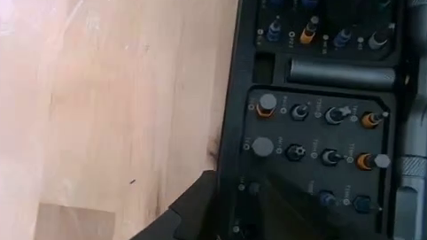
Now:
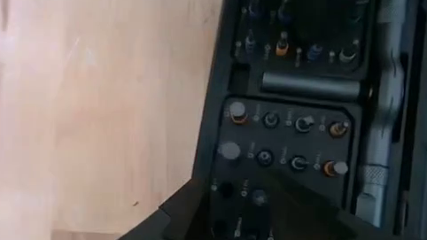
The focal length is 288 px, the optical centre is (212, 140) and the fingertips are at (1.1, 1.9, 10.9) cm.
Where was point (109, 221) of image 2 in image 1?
[103, 199]
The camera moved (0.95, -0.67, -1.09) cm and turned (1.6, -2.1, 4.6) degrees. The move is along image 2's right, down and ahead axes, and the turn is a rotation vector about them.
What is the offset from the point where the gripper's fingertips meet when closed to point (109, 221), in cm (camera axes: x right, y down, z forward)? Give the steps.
Match in image 1: (103, 199)
Lens distortion: small
Corrected for the turn = (103, 199) rotated by (-1.6, 2.1, -4.6) degrees = (120, 215)
Disparity in x = 120 - 109 = 11 px
Pixels from centre = 120 - 212 = -92 px
Depth = (focal length · move right - pixels from centre · move ahead) / disparity = (288 · 0.95 - (-92) · (-1.09)) / 11 = (273.6 - 100.28) / 11 = 173.32 / 11 = 15.8 cm
Right of the camera = (x - centre x) · depth / focal length = (109 - 212) · 15.8 / 288 = -5.7 cm
Down from the camera = (y - centre y) · depth / focal length = (221 - 140) · 15.8 / 288 = 4.4 cm
Offset = (right, down, depth) - fingertips = (-5.7, 4.4, 15.8) - (1.1, 1.9, 10.9) = (-6.8, 2.5, 4.9) cm
Between the fingers? no
